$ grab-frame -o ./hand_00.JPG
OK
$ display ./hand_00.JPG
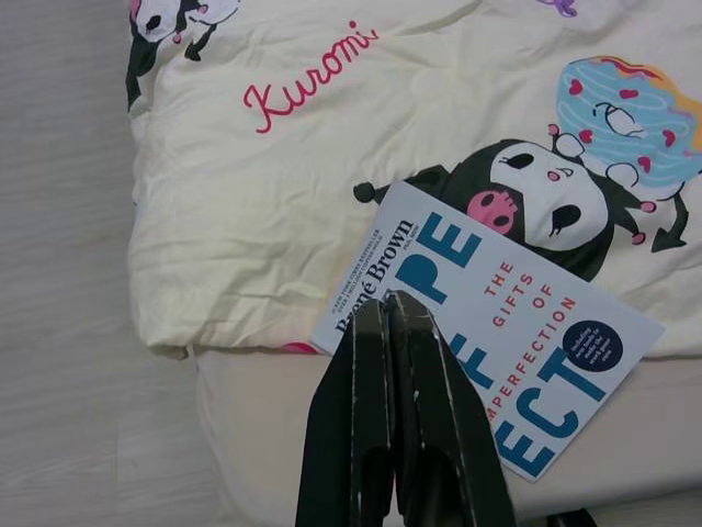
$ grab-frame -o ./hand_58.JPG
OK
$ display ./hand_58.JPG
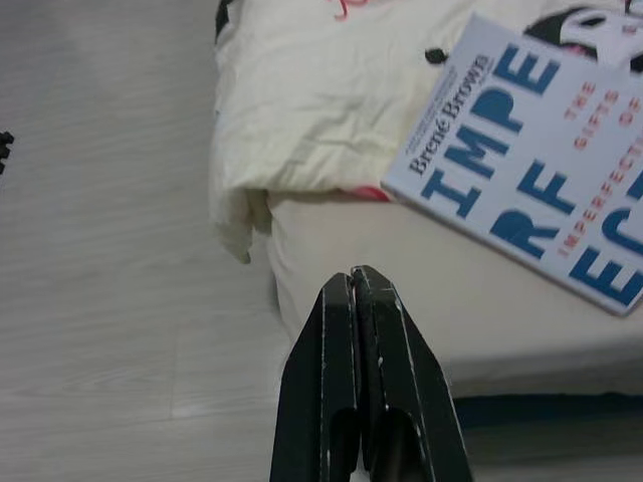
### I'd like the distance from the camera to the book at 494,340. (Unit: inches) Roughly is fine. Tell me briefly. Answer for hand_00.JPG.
It's roughly 13 inches from the lens.

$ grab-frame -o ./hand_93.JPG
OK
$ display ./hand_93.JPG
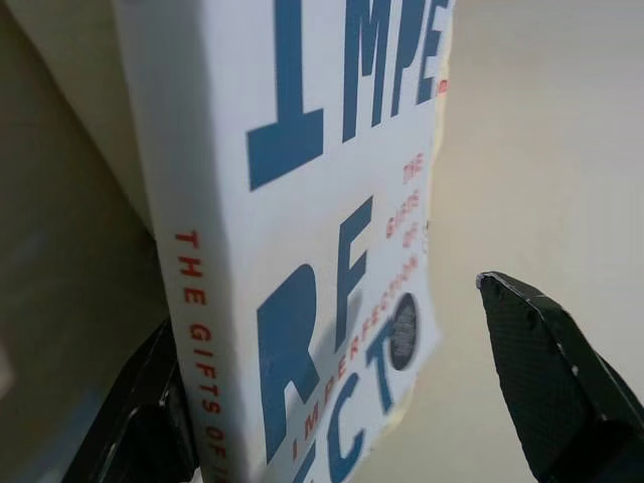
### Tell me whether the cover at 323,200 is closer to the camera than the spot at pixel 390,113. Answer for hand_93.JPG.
yes

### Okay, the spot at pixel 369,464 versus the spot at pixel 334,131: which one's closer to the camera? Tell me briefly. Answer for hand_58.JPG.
The closer one is the spot at pixel 369,464.

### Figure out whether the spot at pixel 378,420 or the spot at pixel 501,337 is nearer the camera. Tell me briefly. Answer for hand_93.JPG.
That would be the spot at pixel 501,337.

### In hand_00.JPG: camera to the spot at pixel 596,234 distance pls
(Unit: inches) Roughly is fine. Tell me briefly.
That's 14 inches.

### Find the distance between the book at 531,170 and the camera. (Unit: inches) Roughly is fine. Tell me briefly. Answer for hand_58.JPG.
About 12 inches from the camera.

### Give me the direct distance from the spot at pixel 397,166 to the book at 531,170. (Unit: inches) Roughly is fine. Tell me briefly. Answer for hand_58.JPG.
They're about 4 inches apart.

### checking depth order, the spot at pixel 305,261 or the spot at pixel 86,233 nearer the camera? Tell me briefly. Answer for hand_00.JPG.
the spot at pixel 305,261

